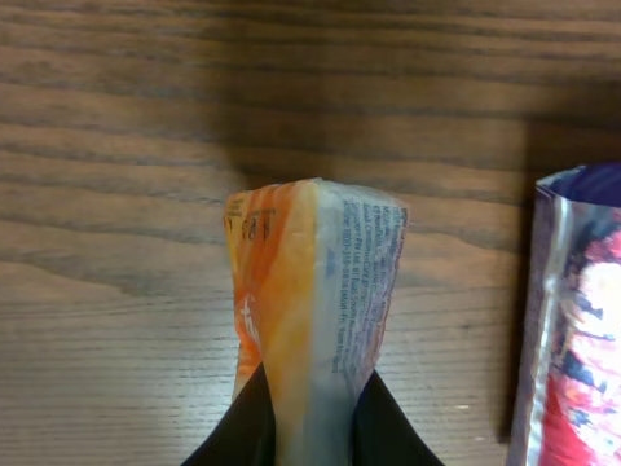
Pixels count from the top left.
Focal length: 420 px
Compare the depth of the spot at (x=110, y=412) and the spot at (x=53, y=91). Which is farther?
The spot at (x=110, y=412).

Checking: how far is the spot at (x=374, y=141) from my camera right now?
Around 142 mm.

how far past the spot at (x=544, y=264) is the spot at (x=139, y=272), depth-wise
Around 20 mm.

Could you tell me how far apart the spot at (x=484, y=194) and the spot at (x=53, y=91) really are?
Around 148 mm.

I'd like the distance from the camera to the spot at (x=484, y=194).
Around 149 mm.

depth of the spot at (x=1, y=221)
Around 143 mm.

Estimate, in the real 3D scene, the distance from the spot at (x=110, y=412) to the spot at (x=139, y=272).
Around 60 mm.

